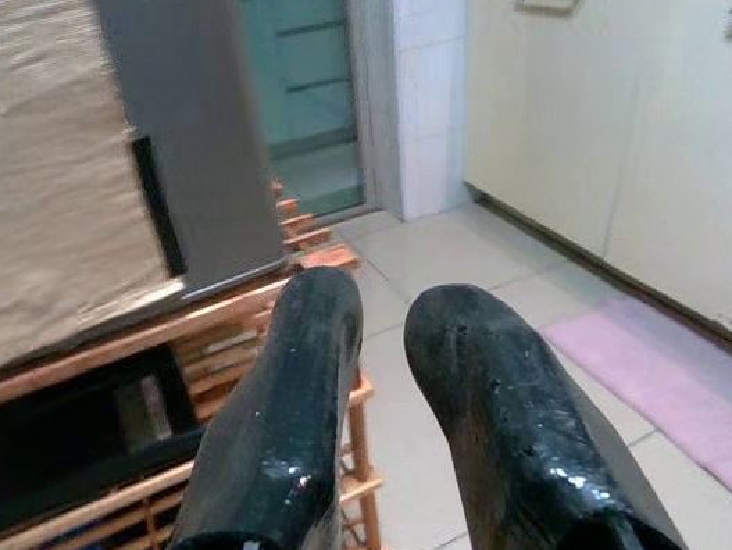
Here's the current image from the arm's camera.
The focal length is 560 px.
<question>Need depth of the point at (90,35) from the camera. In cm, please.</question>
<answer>The depth is 34.8 cm.</answer>
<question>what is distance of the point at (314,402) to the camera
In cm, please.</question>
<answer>Around 6.4 cm.</answer>
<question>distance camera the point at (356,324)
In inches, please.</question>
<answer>The camera is 3.8 in from the point at (356,324).</answer>
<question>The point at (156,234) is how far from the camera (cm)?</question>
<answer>Estimated at 42.1 cm.</answer>
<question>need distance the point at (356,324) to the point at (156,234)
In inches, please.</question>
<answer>About 14.3 in.</answer>
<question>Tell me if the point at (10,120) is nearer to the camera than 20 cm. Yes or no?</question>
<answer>No</answer>
